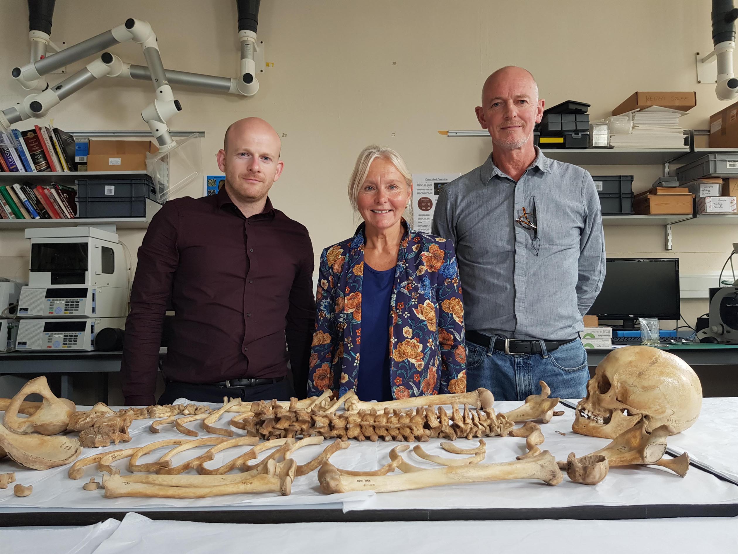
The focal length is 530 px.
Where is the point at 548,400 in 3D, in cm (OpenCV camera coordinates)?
(42, 29, 124)

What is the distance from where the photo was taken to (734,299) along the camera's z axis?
3383 millimetres

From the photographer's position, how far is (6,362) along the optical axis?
3191 millimetres

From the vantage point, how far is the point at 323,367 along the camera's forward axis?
1802mm

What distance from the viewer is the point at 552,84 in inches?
157

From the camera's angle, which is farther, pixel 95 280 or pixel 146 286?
pixel 95 280

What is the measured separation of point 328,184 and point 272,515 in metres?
3.41

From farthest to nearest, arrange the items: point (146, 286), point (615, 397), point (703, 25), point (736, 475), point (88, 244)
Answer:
point (703, 25) → point (88, 244) → point (146, 286) → point (615, 397) → point (736, 475)

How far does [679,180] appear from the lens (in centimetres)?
394

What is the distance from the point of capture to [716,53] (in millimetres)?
3732

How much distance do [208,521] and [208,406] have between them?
661 millimetres

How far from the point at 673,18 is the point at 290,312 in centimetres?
382

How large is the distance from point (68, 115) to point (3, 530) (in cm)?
405

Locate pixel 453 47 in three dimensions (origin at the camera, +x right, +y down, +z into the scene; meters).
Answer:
(0.64, -1.75, 4.01)

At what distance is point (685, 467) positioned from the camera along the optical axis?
866 millimetres

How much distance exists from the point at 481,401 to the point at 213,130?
3.38 m

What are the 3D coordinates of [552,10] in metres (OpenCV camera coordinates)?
(1.40, -2.03, 4.01)

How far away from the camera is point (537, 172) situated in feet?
6.58

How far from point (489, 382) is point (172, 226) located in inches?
52.1

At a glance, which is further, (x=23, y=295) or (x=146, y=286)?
(x=23, y=295)

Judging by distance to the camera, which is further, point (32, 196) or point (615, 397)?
point (32, 196)

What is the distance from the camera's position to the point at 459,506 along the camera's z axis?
76 centimetres

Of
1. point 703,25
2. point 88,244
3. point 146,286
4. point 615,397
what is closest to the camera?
point 615,397
